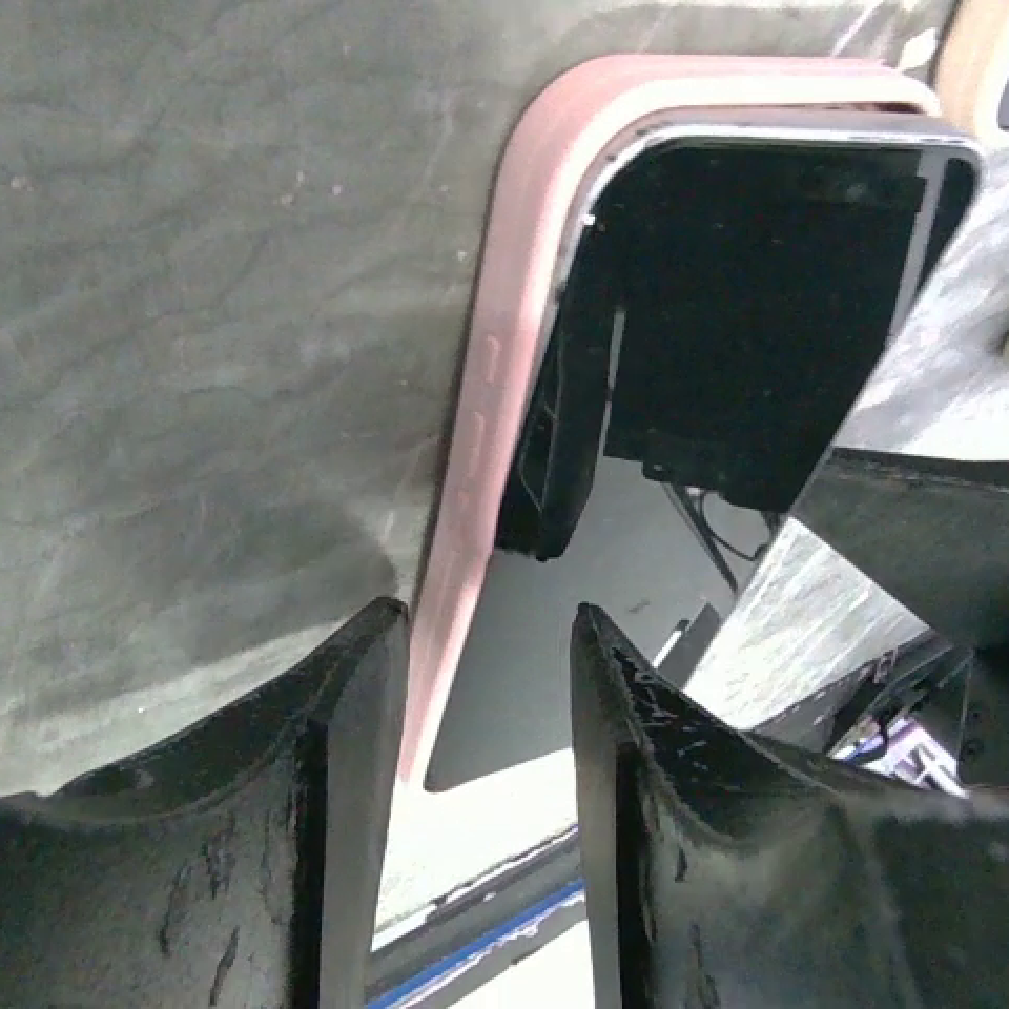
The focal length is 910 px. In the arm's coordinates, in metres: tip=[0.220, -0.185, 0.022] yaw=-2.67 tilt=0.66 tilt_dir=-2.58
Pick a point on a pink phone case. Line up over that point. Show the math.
Pink phone case: at (610, 95)
Spot straight below the gripper: (488, 616)
Gap right in the picture ≈ 0.020 m
Gap up in the picture ≈ 0.079 m
Picture right, in the arm's axes = (cos(yaw), sin(yaw)) = (cos(-2.67), sin(-2.67)) = (-0.891, -0.454)
Picture up, in the arm's axes = (-sin(yaw), cos(yaw)) = (0.454, -0.891)
Move = gap right · picture right + gap up · picture up = 0.020 · (-0.891, -0.454) + 0.079 · (0.454, -0.891) = (0.018, -0.079) m
New position = tip + move = (0.220, -0.185) + (0.018, -0.079) = (0.238, -0.264) m
Length of the move = √(0.018² + (-0.079)²) = 0.081 m
Lined up already (within 0.02 m)? 0.081 ≥ 0.02, so no
